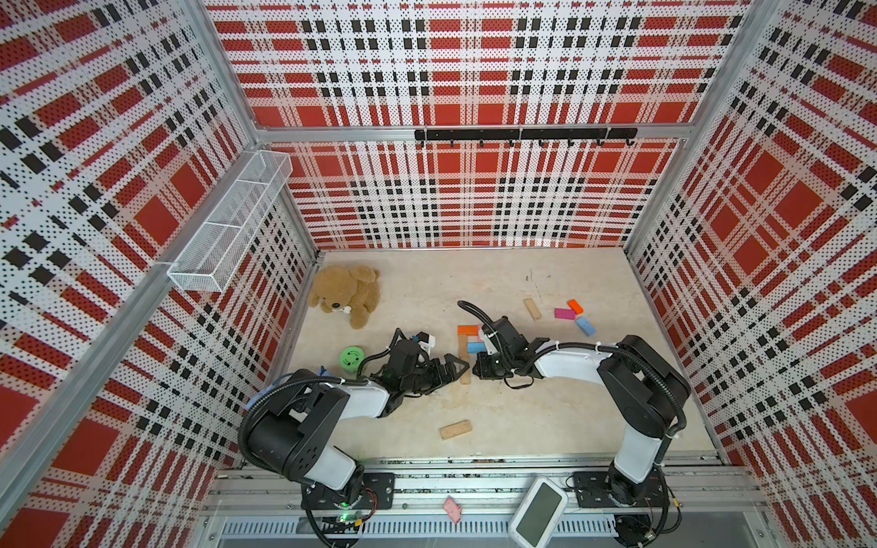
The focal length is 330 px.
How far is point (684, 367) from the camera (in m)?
0.99
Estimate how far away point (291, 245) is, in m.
1.14
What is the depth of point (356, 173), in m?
1.03
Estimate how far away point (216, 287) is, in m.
0.64
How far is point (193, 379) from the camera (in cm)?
71.3
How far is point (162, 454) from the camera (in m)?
0.64
